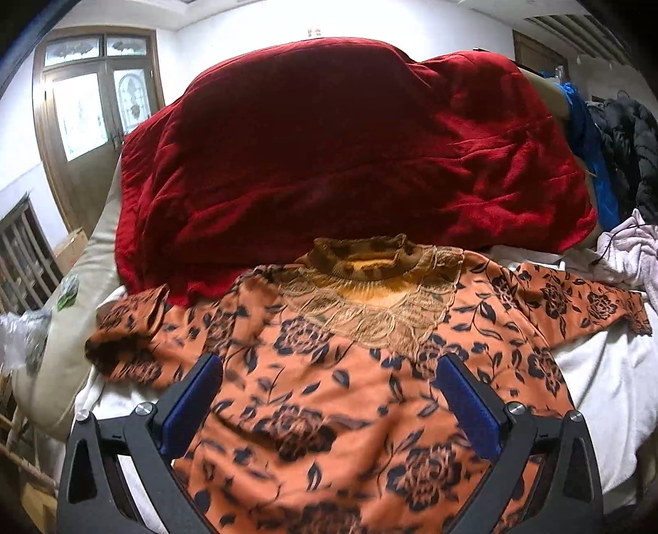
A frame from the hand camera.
Which sits closer to the camera, pixel (216, 445) or pixel (217, 162), in this frame?
Answer:
Pixel (216, 445).
Which sits closer to the camera, pixel (256, 119) or pixel (293, 428), in this frame?
Answer:
Pixel (293, 428).
What depth does the camera see pixel (336, 285) at? A rough figure will do.
Answer:
34 cm.
